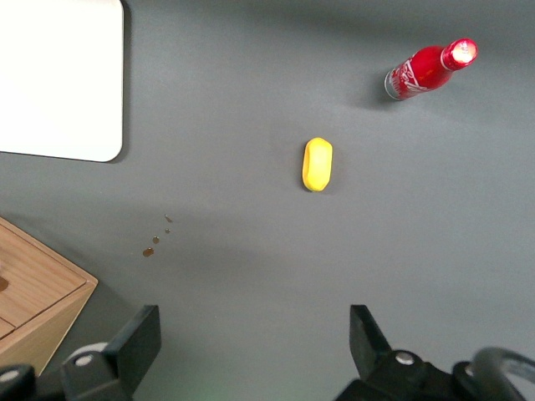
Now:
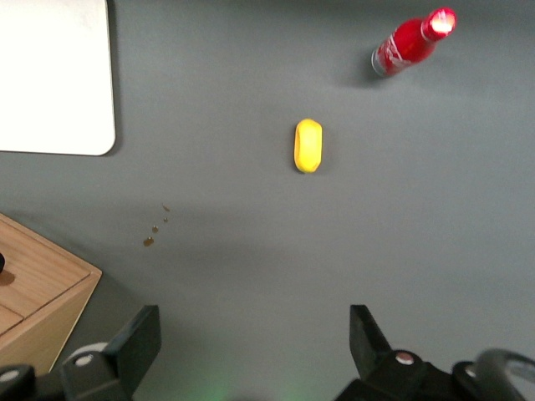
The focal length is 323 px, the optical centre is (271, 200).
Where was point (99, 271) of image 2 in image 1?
[95, 280]
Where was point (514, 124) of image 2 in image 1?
[523, 153]
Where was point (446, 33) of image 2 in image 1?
[466, 63]
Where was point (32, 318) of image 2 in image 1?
[24, 328]
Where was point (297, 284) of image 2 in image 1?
[297, 303]
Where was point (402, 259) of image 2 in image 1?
[405, 283]
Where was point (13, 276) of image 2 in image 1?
[7, 283]
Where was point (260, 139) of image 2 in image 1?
[269, 155]
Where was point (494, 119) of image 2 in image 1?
[504, 147]
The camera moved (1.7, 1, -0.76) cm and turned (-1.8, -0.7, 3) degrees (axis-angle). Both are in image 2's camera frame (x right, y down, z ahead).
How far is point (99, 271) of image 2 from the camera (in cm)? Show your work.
Match in image 1: (95, 280)
Lens distortion: small
Without the rotation = (95, 280) rotated by (1.8, 0.7, -3) degrees = (105, 278)
Shift in y = 278 - 271 = 7 px, too small to triangulate
Depth: about 59.2 cm
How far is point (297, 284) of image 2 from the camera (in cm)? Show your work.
Match in image 1: (297, 303)
Lens distortion: small
Without the rotation = (297, 303) rotated by (1.8, 0.7, -3) degrees = (306, 290)
Shift in x = 306 - 297 = 9 px, too small to triangulate
Depth: about 58.8 cm
